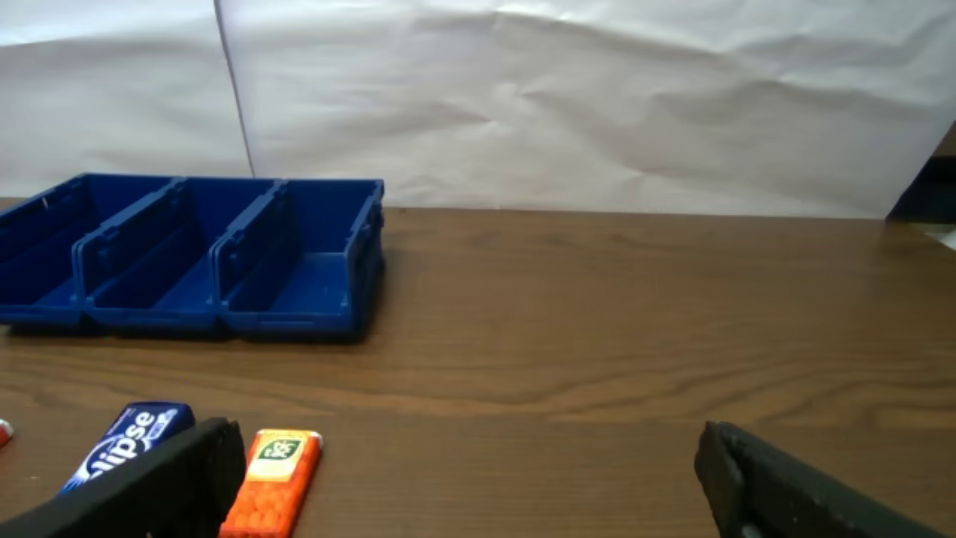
What is the lateral distance, with direction, from the gripper tips to the blue pack @ (x=151, y=420)? Answer in cm. Answer: 19 left
After a 31 cm push forward along its pointing axis, is the end effector still shy of the blue pack @ (x=151, y=420)? Answer: No
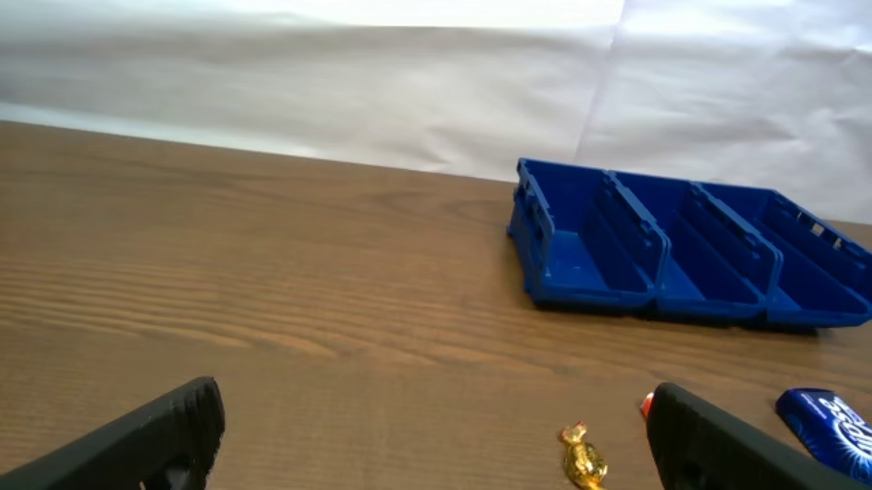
What is the lateral distance, with direction, from the gripper tips to the blue candy pack? Answer in cm. Answer: 25 right
After a 7 cm push forward along its pointing axis, is the end effector still shy of the blue candy pack? Answer: Yes
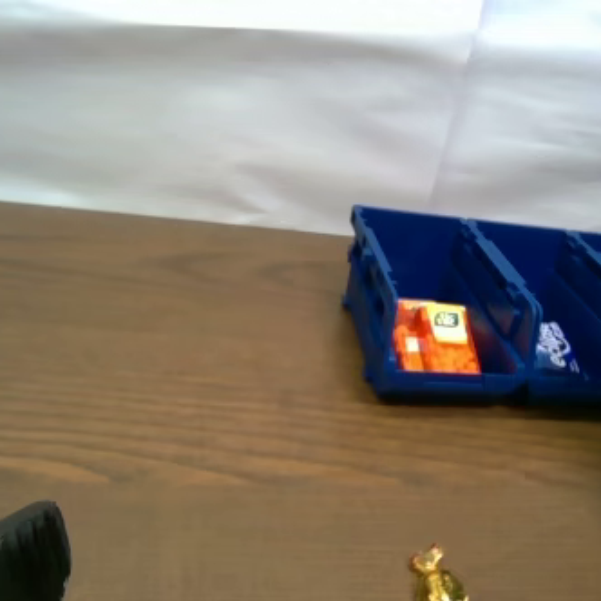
What is the lateral distance, with direction, from the gripper tips to the gold-wrapped candy @ (x=442, y=598)? Answer in cm. Answer: 4 right
After a 6.2 cm push forward along its pointing axis, is the end effector still shy of the gold-wrapped candy @ (x=442, y=598)? Answer: Yes
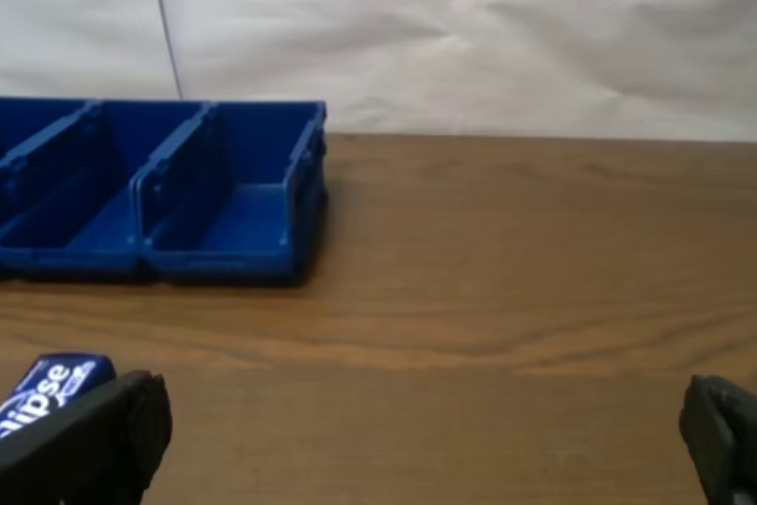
What is the lateral distance, with direction, from the gripper tips to the blue pack @ (x=65, y=374)? Answer in cm. Answer: 19 left
After a 20 cm push forward along its pointing axis, is the end effector still shy of the blue pack @ (x=65, y=374)? Answer: No
